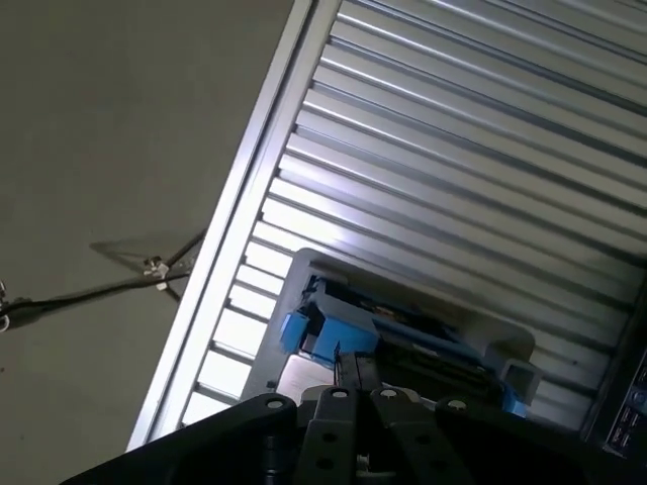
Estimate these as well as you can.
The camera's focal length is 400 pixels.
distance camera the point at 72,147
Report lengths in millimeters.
1142

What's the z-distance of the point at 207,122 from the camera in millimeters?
1121

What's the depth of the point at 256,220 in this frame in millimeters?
353

